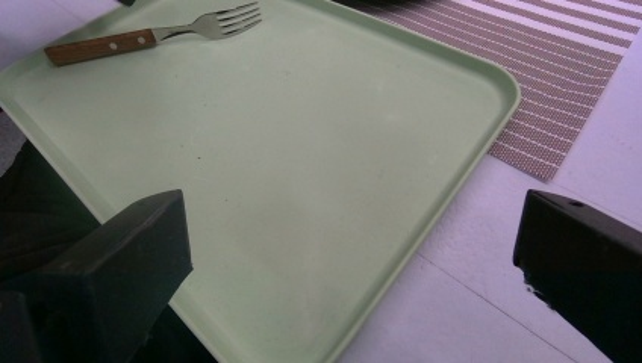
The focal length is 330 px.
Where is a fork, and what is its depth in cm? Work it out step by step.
Position in the image: (221, 24)
Endpoints: (51, 61), (260, 15)
Apparent size = √((260 - 51)² + (61 - 15)²) = 214 px
Real size ≈ 20.0 cm
Depth = focal length · real size / apparent size = 330 · 20.0 / 214 = 30.8 cm
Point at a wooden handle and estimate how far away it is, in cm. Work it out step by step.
Position in the image: (84, 50)
Endpoints: (49, 57), (154, 38)
Apparent size = √((154 - 49)² + (57 - 38)²) = 107 px
Real size ≈ 9.7 cm
Depth = focal length · real size / apparent size = 330 · 9.7 / 107 = 29.9 cm
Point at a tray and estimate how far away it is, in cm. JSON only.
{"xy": [317, 123], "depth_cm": 24.6}
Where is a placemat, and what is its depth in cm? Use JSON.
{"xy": [557, 41], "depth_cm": 27.6}
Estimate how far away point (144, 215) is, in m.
0.07
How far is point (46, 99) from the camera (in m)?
0.29
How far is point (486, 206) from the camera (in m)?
0.20
